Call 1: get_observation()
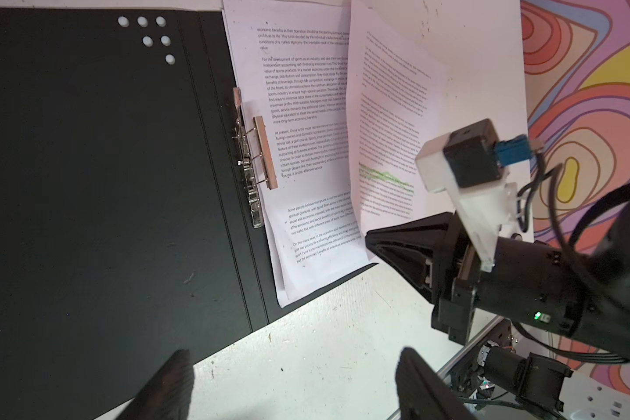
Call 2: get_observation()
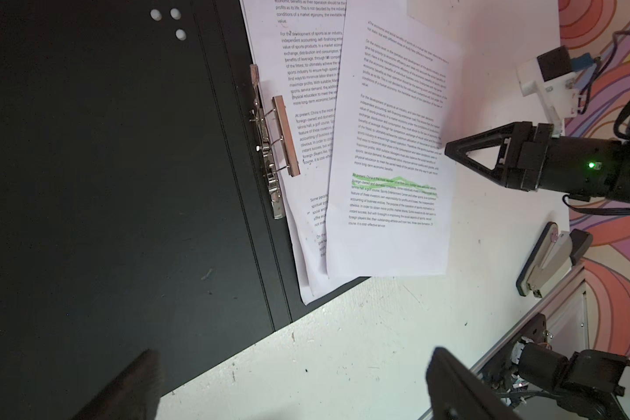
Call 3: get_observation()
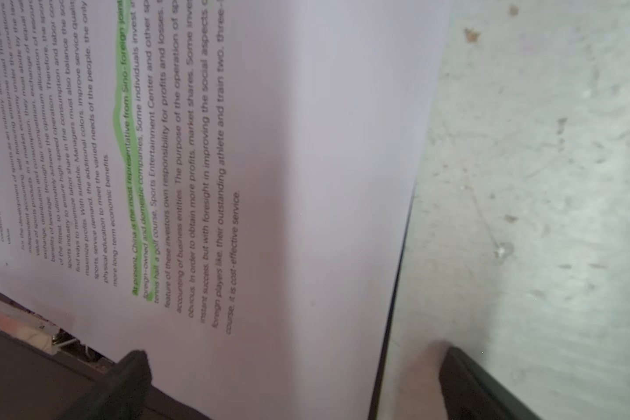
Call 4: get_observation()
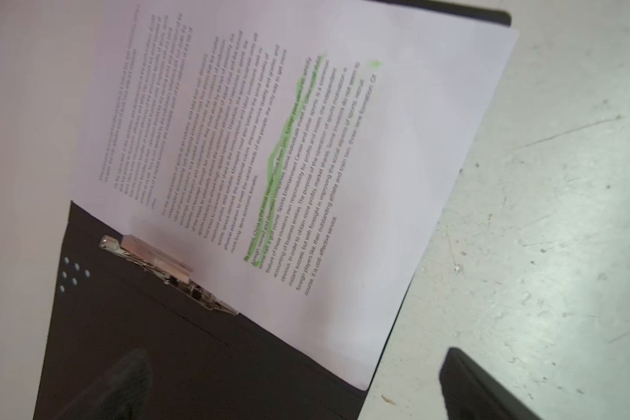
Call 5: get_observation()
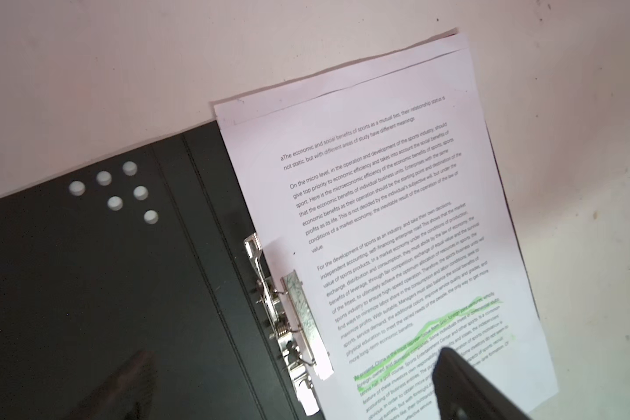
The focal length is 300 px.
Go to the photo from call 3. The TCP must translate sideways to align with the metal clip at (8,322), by 17.2 centimeters to the left.
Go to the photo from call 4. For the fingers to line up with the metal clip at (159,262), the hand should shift 10.7 centimeters to the left.
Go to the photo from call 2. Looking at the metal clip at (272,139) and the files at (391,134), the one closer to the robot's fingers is the metal clip.
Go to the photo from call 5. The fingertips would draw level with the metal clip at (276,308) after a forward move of 9.0 centimeters.
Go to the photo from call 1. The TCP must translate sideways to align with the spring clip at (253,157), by 3.2 centimeters to the left.
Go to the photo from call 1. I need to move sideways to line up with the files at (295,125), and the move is 1.1 centimeters to the right.
